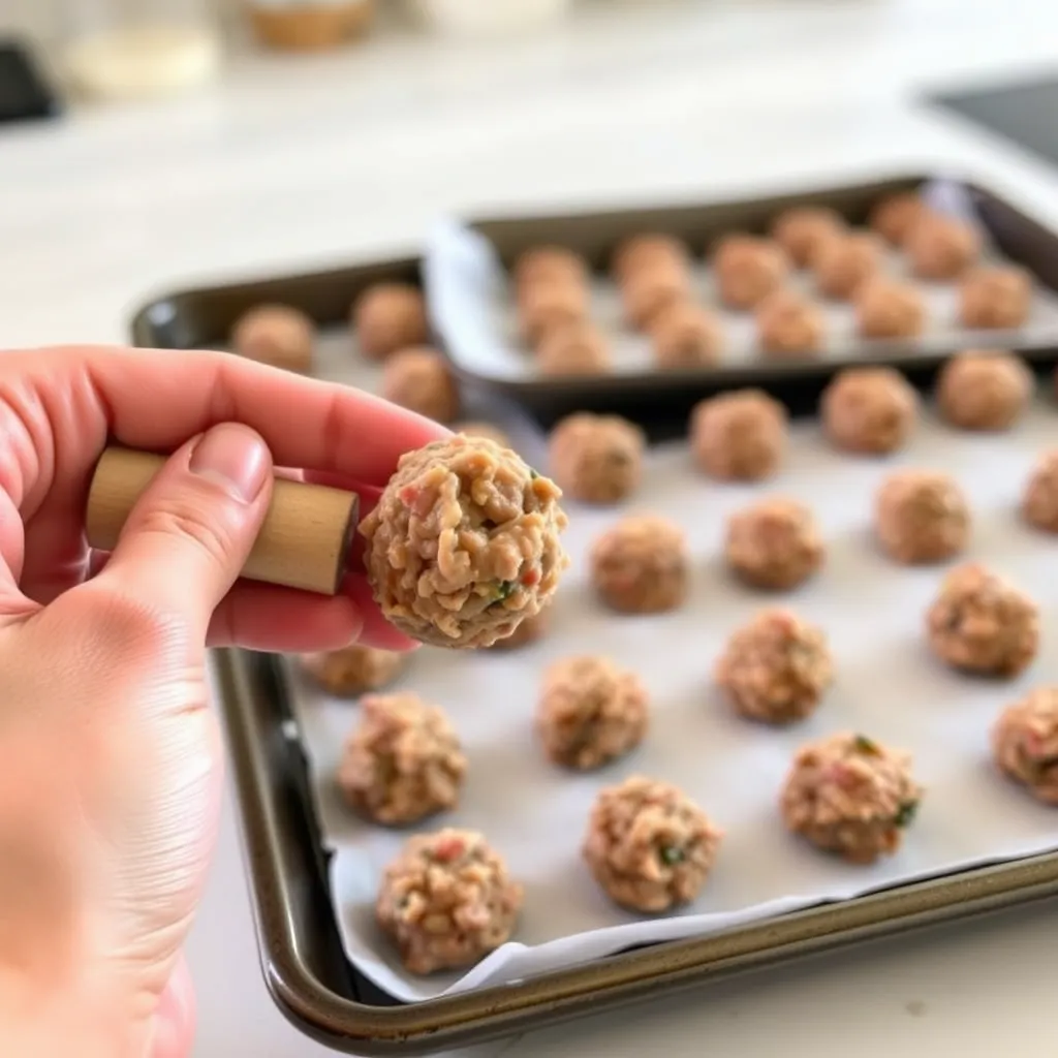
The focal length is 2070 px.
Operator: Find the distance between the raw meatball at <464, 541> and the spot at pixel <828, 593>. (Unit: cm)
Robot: 20.3 cm
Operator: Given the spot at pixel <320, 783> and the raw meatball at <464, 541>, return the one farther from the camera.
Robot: the spot at pixel <320, 783>
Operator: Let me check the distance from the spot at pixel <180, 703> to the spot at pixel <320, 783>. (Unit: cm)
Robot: 12.4 cm
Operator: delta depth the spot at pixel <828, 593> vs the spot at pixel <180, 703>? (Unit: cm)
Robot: 19.8 cm
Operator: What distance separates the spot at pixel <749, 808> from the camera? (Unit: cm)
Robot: 49.1 cm
